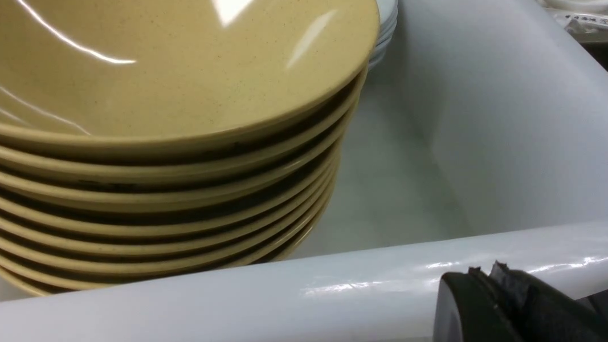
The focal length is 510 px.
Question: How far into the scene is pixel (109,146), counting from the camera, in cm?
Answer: Depth: 16.4 centimeters.

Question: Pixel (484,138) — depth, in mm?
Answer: I'd estimate 368 millimeters.

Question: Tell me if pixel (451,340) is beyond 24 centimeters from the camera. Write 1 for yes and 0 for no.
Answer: 0

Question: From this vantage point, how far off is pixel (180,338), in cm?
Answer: It's 17.1 centimeters away.

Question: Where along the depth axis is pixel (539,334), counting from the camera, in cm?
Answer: The depth is 9.2 centimeters.

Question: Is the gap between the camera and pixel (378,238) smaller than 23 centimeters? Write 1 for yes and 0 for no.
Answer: 0

